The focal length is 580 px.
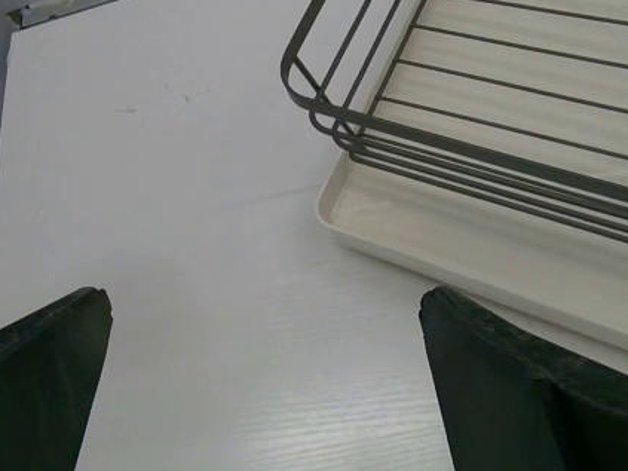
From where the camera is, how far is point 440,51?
0.40 metres

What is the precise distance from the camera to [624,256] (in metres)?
0.33

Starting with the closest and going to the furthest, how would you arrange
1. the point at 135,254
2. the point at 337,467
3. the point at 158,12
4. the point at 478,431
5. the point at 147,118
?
the point at 478,431, the point at 337,467, the point at 135,254, the point at 147,118, the point at 158,12

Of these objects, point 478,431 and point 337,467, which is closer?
point 478,431

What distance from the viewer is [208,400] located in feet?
1.22

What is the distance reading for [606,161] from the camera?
13.67 inches

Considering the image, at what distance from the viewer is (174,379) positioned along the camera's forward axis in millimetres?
381

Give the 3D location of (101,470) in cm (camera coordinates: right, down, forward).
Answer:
(-13.8, 15.2, 36.9)

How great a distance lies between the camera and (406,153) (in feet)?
1.16

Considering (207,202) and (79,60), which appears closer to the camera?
(207,202)

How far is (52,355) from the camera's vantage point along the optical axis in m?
0.11

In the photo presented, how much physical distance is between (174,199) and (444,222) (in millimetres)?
201

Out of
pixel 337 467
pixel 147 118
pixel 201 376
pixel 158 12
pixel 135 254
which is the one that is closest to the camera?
pixel 337 467

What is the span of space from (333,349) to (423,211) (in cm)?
10.3

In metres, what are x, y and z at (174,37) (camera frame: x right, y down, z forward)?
(-0.122, -0.172, 0.500)

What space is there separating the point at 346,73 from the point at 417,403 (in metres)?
0.23

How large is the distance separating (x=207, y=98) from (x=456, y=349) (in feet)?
1.27

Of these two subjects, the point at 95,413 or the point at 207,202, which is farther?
the point at 207,202

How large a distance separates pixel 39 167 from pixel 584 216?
1.354 feet

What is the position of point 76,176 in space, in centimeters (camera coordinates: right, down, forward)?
(-19.5, -4.9, 46.5)

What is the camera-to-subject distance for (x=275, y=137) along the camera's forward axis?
436mm

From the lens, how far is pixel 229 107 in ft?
1.50

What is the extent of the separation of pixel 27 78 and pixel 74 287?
0.23 m
